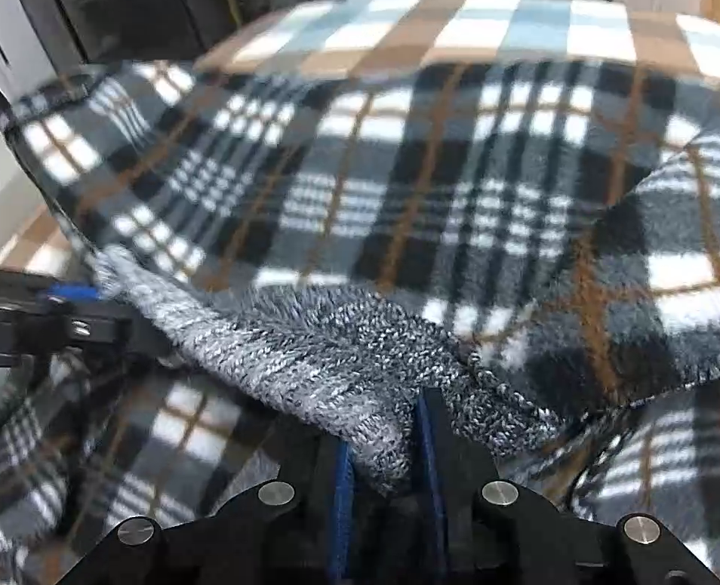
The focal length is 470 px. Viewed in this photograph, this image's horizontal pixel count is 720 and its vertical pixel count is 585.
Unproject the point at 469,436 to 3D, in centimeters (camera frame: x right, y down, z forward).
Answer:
(2.8, 3.8, 11.5)

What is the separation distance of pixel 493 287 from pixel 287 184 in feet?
0.325

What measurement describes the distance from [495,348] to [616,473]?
0.167 ft

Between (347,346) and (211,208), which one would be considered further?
(211,208)

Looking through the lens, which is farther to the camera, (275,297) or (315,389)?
(275,297)

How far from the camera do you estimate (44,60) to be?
192.1 centimetres

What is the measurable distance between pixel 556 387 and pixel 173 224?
15.9cm

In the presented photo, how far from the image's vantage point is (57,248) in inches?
11.39

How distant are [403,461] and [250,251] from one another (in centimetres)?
10.8

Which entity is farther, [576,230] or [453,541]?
[576,230]

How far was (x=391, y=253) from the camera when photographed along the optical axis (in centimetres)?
16.1

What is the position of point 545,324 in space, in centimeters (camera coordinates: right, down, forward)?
(4.8, 0.9, 11.5)

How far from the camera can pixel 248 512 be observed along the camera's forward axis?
0.069m

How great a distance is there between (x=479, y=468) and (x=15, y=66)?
10.239ft

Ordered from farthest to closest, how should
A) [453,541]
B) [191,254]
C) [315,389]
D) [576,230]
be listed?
[191,254]
[576,230]
[315,389]
[453,541]

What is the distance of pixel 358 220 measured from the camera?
0.173 m

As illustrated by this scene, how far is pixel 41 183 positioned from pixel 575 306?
20.5cm

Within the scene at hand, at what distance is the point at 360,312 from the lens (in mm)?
135

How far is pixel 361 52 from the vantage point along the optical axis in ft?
1.206

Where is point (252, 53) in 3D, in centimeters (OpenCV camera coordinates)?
(-11.5, -24.8, 43.5)

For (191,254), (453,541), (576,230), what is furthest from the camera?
(191,254)

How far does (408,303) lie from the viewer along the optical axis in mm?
146

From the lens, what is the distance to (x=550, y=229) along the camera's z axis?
5.59 inches
